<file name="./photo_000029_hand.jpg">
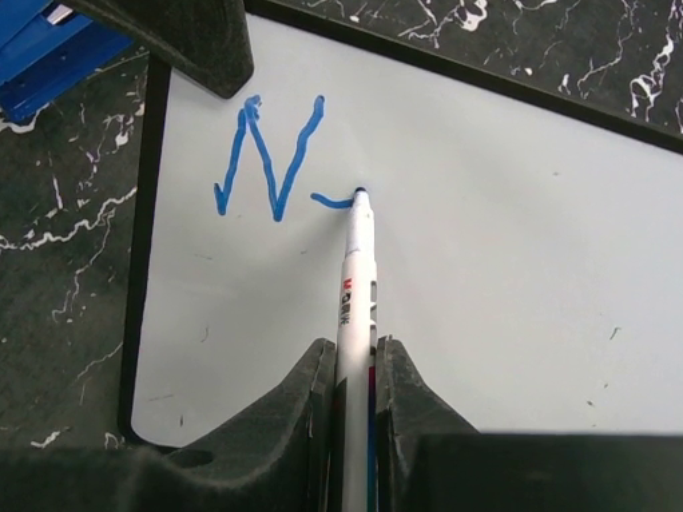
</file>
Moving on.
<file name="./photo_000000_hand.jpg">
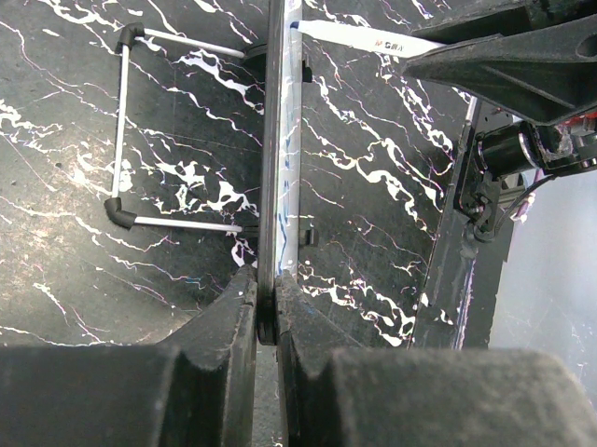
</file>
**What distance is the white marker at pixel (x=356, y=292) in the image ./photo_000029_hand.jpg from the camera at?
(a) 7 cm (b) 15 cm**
b

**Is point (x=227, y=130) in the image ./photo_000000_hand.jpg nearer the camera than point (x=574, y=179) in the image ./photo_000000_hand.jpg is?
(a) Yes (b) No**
a

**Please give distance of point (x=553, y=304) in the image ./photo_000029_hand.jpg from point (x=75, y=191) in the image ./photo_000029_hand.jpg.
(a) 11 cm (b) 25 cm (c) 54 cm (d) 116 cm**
b

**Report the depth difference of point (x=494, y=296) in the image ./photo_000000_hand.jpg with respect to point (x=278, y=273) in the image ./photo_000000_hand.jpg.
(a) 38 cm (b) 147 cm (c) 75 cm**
a

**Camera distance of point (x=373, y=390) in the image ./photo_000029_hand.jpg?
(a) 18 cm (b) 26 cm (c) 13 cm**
c

